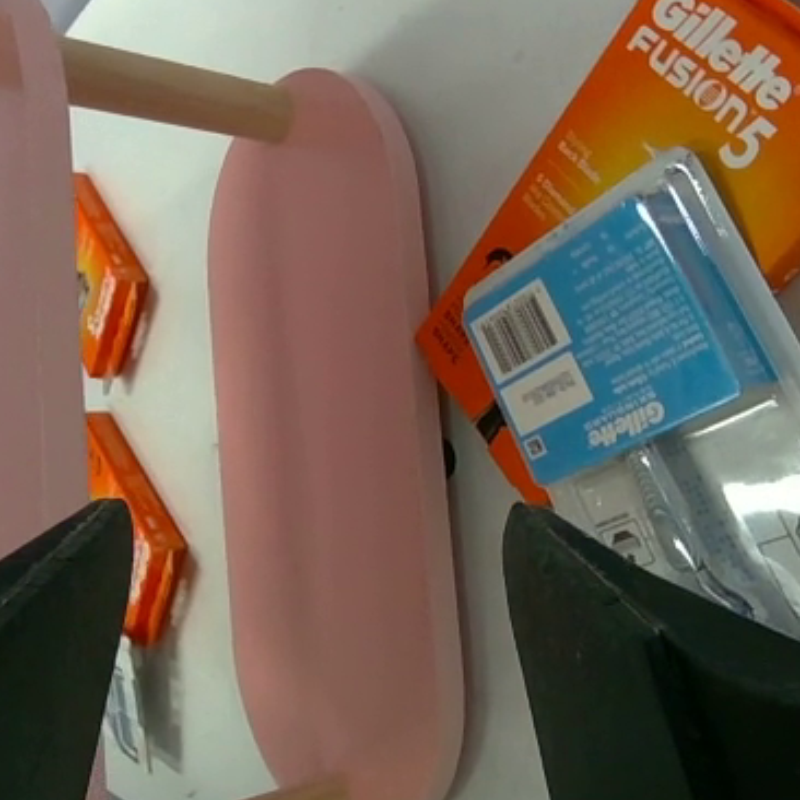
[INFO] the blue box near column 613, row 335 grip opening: 8.3 cm
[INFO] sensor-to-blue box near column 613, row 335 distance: 27.3 cm
